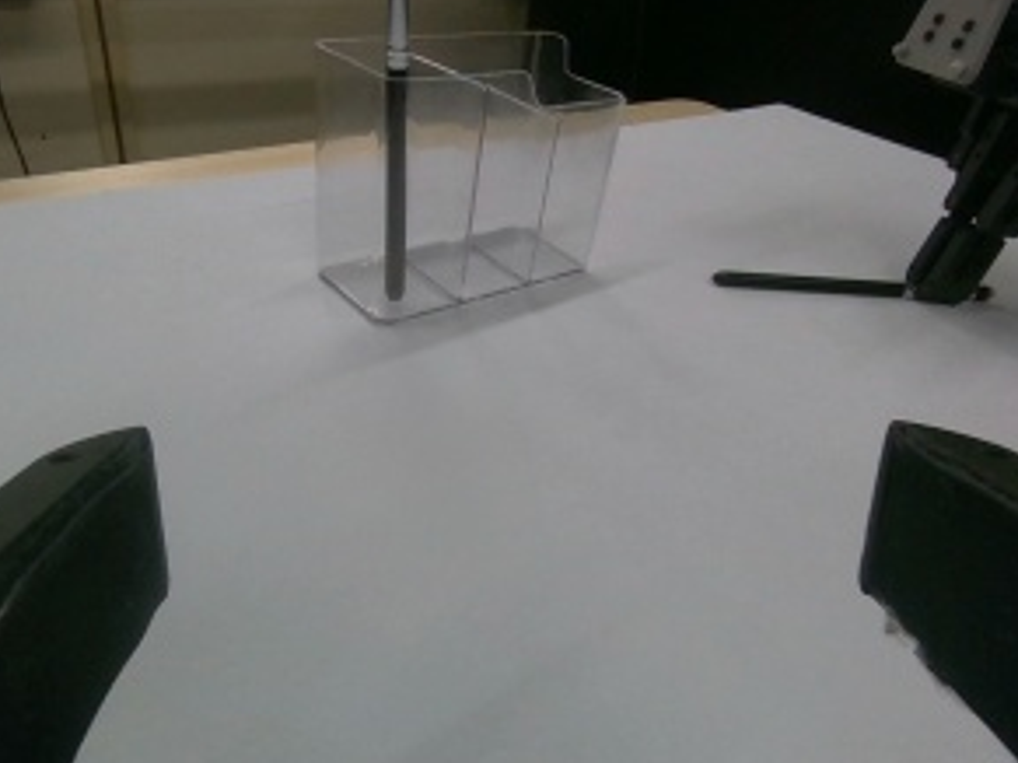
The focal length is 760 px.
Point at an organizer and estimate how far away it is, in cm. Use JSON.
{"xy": [512, 120], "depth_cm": 30.1}
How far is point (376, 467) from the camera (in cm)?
25.3
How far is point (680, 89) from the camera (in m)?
1.46
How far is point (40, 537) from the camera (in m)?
0.07
